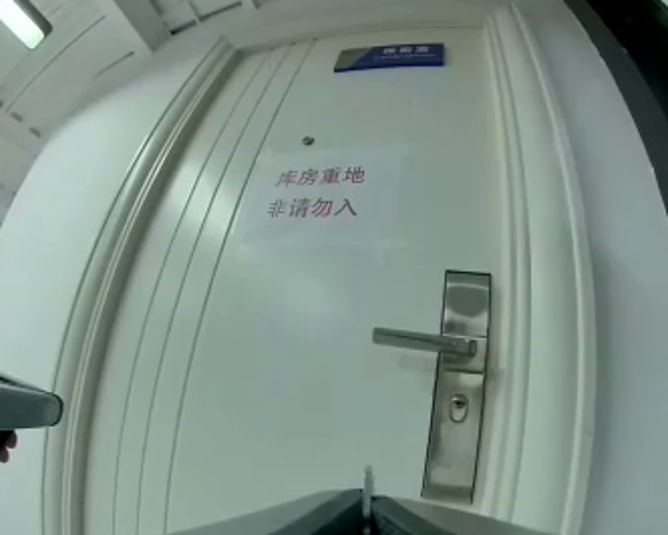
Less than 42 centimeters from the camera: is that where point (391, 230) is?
No.
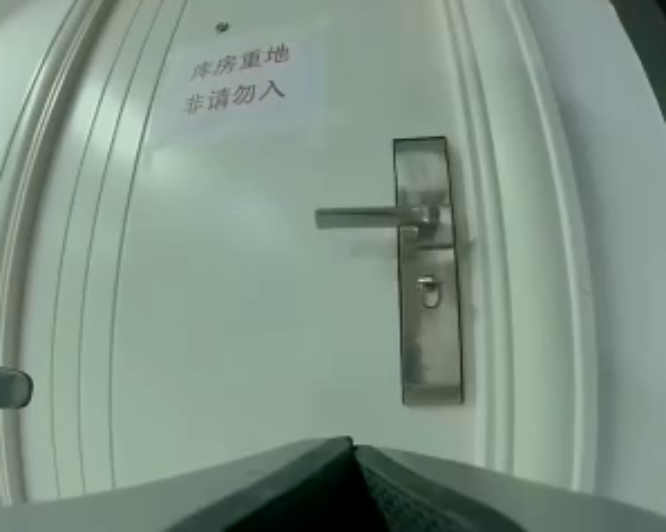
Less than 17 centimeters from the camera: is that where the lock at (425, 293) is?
No.
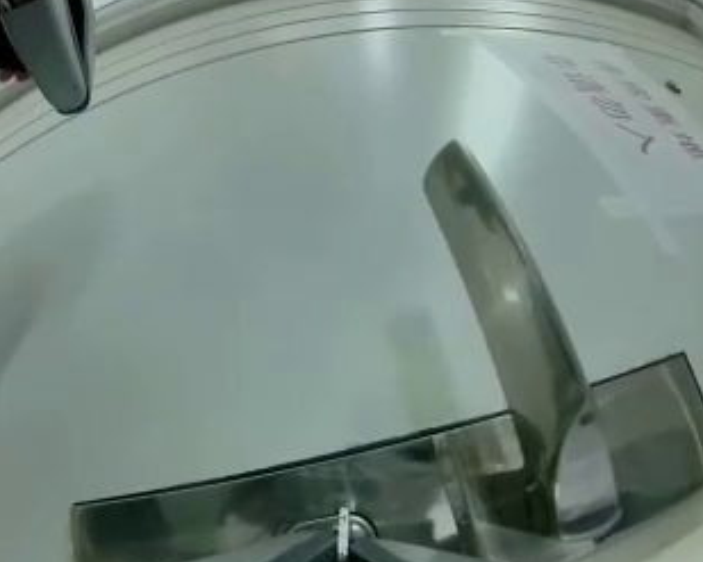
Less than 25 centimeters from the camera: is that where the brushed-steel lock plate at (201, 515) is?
Yes.
